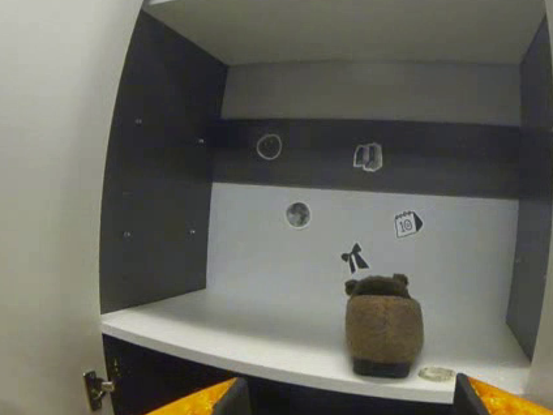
**Question:** What distance is point (x=61, y=1) from the camera at, in centimeters? Tell me briefly.
**Answer:** Depth: 33.5 cm.

**Question:** How far off is point (x=487, y=174) from point (x=324, y=313), in centimeters? Tell me briefly.
**Answer:** About 35.1 cm apart.

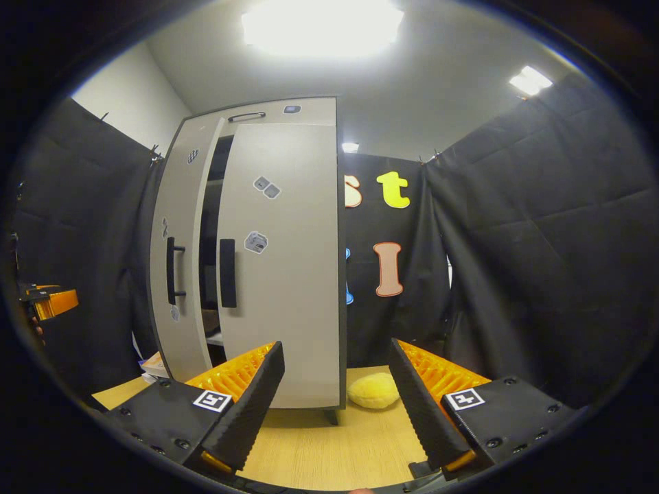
**Question:** What distance is point (x=424, y=223) from the camera at, in centimeters? Tell me briefly.
**Answer:** Depth: 119.7 cm.

**Question:** How far off is point (x=422, y=178) from point (x=267, y=117), in centimeters? Tell me briefly.
**Answer:** About 110.7 cm apart.

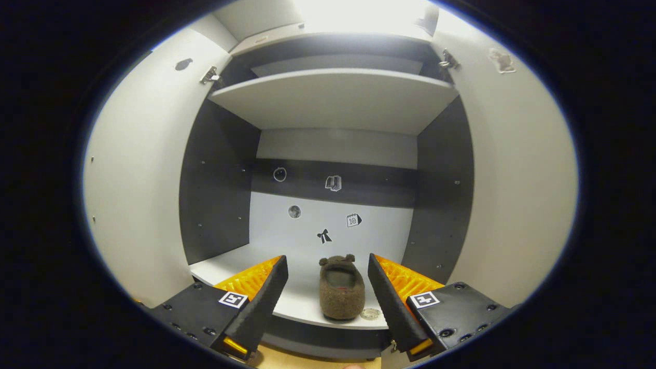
**Question:** What distance is point (x=442, y=187) from the camera at, in centimeters? Tell me briefly.
**Answer:** Depth: 27.2 cm.

**Question:** How far off is point (x=385, y=247) from point (x=312, y=180), in centimeters? Tell me briefly.
**Answer:** About 31.0 cm apart.

